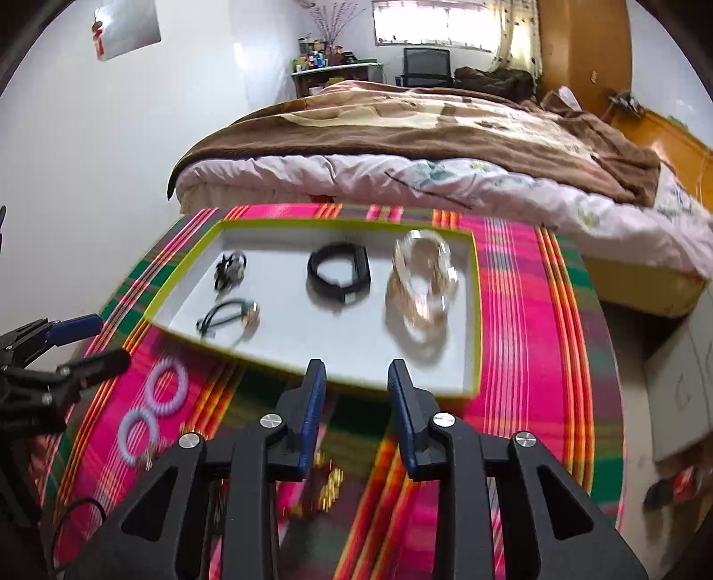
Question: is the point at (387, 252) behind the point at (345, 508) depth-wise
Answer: Yep

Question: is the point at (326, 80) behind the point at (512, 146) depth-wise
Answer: Yep

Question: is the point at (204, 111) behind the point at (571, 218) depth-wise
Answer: Yep

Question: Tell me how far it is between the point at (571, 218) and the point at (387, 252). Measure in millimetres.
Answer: 470 millimeters

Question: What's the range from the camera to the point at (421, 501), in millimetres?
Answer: 127 millimeters

